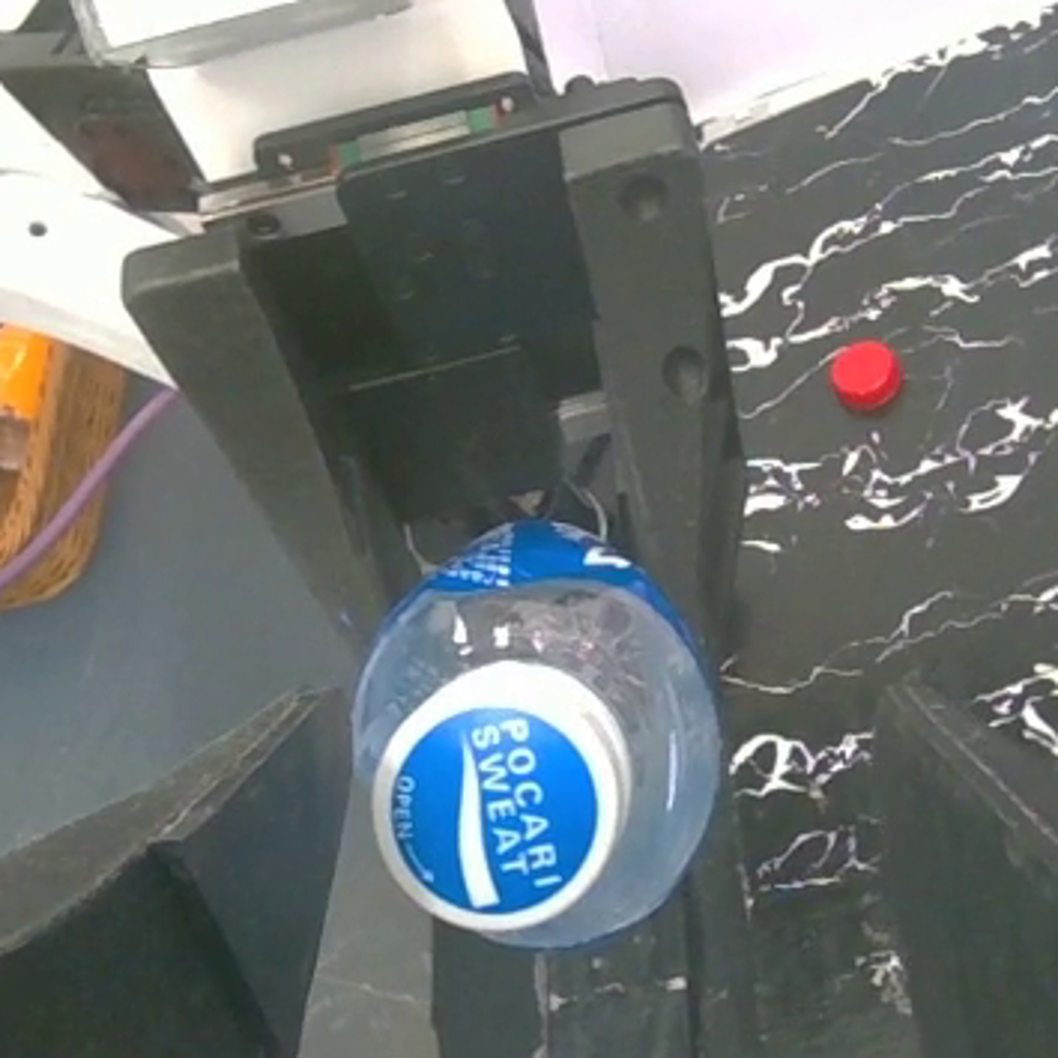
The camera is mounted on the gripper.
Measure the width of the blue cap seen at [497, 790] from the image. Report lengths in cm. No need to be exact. 3 cm.
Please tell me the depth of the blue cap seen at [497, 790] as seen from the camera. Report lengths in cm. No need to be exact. 15 cm.
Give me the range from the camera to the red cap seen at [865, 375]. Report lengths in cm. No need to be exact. 61 cm.
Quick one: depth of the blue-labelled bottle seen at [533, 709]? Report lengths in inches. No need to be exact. 6 in.
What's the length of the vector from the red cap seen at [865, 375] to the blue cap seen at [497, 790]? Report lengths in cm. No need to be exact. 49 cm.
